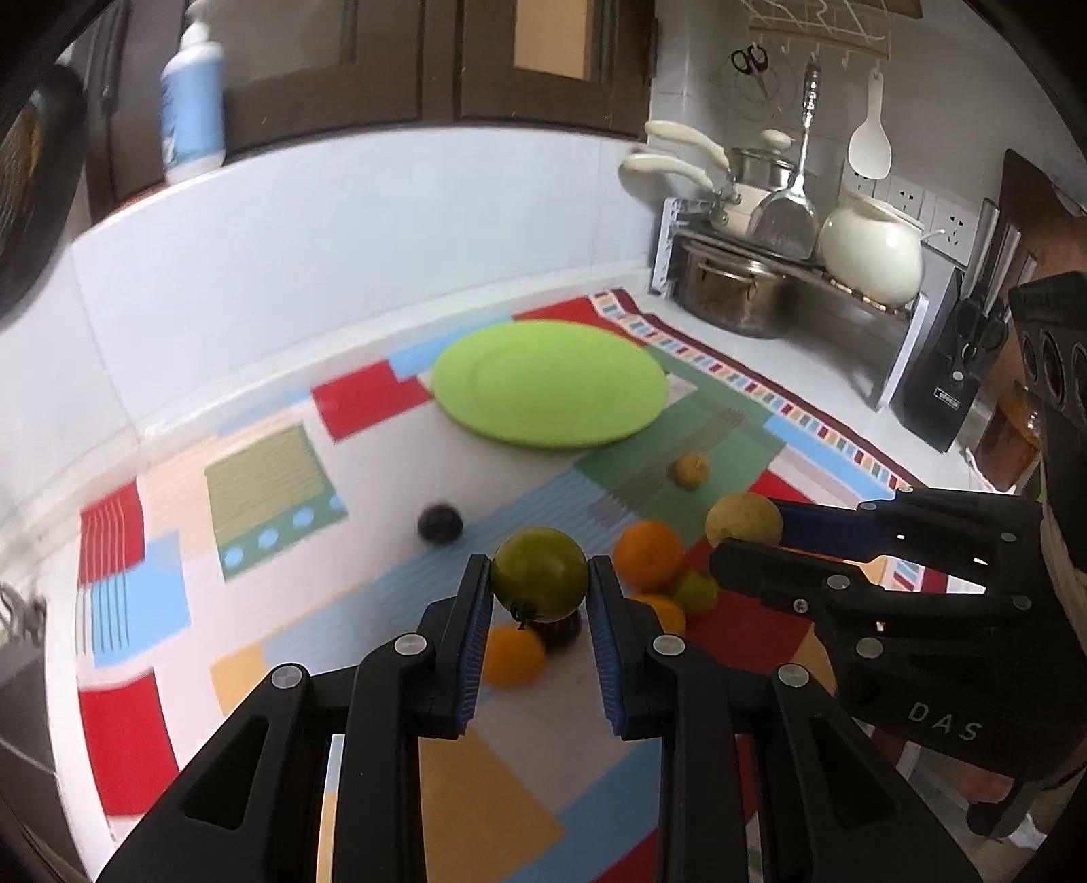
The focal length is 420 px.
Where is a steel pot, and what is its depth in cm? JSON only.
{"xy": [726, 289], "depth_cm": 50.0}
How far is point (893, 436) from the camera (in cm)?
37.6
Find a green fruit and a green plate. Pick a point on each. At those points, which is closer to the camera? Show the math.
Green fruit: at (537, 571), depth: about 10.6 cm
Green plate: at (537, 384), depth: about 39.1 cm
Depths: 10.6 < 39.1
Closer: green fruit
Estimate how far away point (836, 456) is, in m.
0.341
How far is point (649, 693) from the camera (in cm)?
6.8
